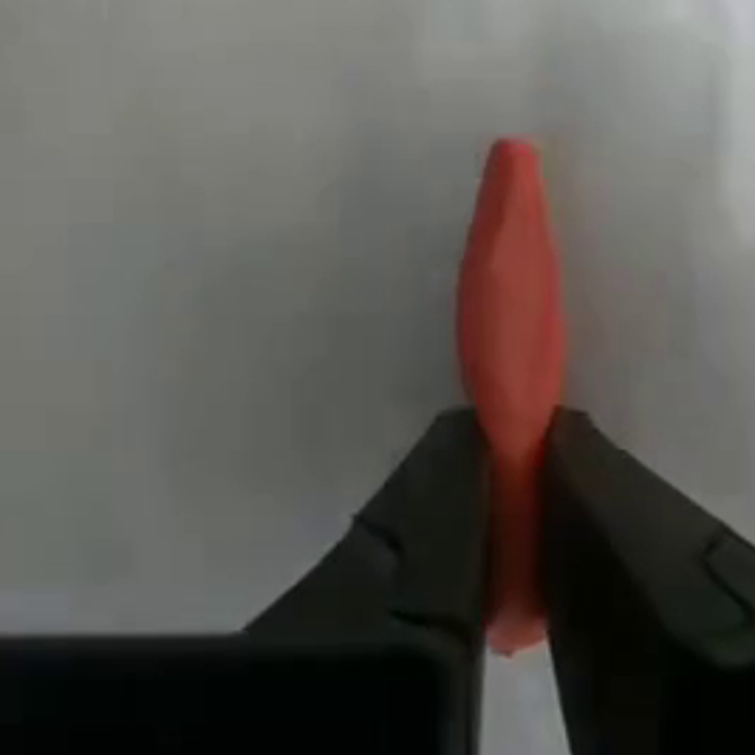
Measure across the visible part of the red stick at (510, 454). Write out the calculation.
Actual span ≈ 5.6 cm
Endpoints: (510, 139), (510, 654)
Apparent span = 654 - 139 = 515 px
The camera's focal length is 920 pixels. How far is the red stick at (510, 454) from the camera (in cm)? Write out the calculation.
Distance = focal length * actual span / apparent span = 920 * 5.6 / 515 = 10.0 cm
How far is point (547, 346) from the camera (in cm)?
9.8
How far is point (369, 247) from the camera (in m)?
0.111
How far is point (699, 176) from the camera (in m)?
0.103
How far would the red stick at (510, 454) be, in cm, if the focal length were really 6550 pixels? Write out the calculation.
Distance = focal length * actual span / apparent span = 6550 * 5.6 / 515 = 71.2 cm
